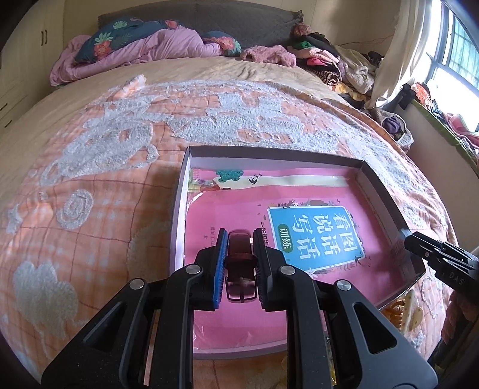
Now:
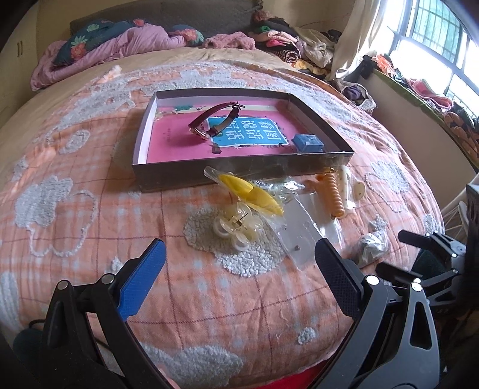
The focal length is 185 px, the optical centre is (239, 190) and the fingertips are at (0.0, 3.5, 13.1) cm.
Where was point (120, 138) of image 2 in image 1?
[136, 229]
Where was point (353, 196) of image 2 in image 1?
[409, 326]
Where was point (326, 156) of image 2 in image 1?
[404, 290]
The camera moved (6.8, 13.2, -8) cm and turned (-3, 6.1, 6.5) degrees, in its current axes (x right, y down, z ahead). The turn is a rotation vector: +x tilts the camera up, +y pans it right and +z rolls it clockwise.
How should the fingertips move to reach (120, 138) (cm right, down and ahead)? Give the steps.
Same point in image 1: (136, 229)
Lens distortion: too large to triangulate
Depth by eye ≈ 24.4 cm
Right of the camera ≈ -19.1 cm
Down from the camera ≈ -8.5 cm
From the fingertips = (right, down, depth) - fingertips = (-19.1, -8.5, 24.4) - (0.0, 3.5, 13.1) = (-19.1, -12.0, 11.3) cm
If I closed now, would that point be between the fingertips? no
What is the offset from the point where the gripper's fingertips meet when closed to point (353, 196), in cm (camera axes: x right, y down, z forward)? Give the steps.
Same point in image 1: (409, 326)
Lens distortion: too large to triangulate
Depth by eye ≈ 21.1 cm
Right of the camera ≈ 15.1 cm
Down from the camera ≈ 0.7 cm
From the fingertips = (right, down, depth) - fingertips = (15.1, 0.7, 21.1) - (0.0, 3.5, 13.1) = (15.1, -2.8, 8.0) cm
If I closed now, would that point be between the fingertips? no
